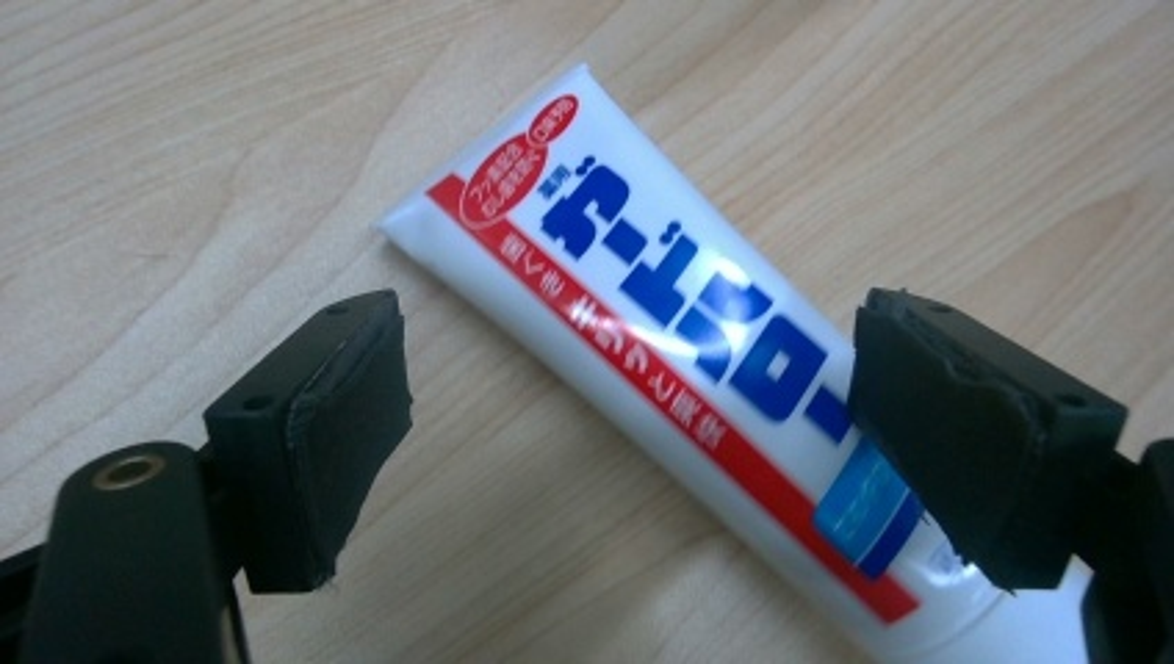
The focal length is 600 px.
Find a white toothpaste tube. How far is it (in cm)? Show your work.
Pixel: (560, 225)
Opposite edges: (684, 486), (838, 335)
Apparent span = sqrt((838 - 684)^2 + (486 - 335)^2) = 216 px
Actual span ≈ 3.9 cm
Depth = focal length * actual span / apparent span = 600 * 3.9 / 216 = 10.8 cm
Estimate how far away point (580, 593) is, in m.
0.12
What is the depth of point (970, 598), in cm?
9.7
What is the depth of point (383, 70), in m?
0.14
